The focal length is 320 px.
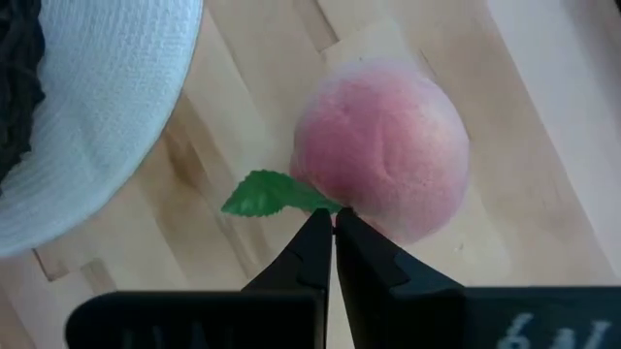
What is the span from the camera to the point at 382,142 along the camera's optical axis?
115 millimetres

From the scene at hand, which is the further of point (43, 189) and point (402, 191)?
point (43, 189)

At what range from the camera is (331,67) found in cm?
18.4

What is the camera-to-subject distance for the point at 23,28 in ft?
0.53

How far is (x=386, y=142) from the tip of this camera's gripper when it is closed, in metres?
0.04

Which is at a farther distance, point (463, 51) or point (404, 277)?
point (463, 51)

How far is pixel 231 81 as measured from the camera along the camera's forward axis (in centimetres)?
18.8

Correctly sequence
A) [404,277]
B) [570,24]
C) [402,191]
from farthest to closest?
[570,24] → [402,191] → [404,277]

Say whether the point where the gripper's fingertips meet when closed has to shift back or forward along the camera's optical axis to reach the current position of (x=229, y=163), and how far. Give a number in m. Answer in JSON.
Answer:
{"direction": "forward", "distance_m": 0.083}

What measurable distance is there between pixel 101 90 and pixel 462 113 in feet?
0.68

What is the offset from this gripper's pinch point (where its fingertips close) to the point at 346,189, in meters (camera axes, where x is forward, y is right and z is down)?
(0.010, 0.004, -0.013)

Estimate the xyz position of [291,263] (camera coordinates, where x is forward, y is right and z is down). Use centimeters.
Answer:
(6.8, -0.4, 1.9)

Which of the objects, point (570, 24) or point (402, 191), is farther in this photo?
point (570, 24)

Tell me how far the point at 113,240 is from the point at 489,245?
0.757 ft

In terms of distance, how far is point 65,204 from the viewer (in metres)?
0.19

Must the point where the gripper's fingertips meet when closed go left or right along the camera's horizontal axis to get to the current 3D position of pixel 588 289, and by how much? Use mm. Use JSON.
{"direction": "right", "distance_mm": 22}

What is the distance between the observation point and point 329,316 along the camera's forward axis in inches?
7.69

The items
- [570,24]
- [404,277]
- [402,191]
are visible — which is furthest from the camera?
[570,24]

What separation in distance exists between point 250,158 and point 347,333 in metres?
0.12

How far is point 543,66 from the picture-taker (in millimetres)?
174

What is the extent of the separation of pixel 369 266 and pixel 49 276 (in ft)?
0.77

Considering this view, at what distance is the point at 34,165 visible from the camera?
186 mm

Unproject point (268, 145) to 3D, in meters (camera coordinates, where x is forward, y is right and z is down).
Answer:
(0.190, -0.024, -0.017)

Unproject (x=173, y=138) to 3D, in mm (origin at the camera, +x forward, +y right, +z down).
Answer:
(193, -83, -22)

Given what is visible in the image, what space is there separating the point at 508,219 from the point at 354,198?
11.9 centimetres

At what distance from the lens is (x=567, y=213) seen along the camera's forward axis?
0.588 feet
